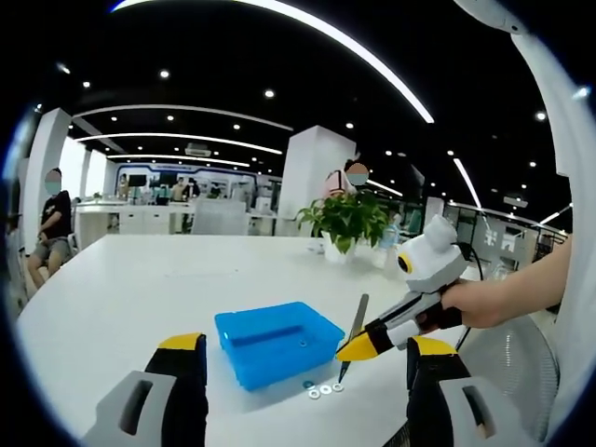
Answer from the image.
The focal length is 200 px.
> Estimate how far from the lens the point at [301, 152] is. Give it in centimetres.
It's 330.7 cm away.
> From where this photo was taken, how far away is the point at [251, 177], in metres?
Depth: 4.783 m.
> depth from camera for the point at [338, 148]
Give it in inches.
I'd say 128.2 in.
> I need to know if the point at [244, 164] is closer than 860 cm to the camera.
yep
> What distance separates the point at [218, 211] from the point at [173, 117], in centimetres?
Roughly 332.8 cm in a straight line.
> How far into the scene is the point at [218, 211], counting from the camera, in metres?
Roughly 1.572 m from the viewpoint.
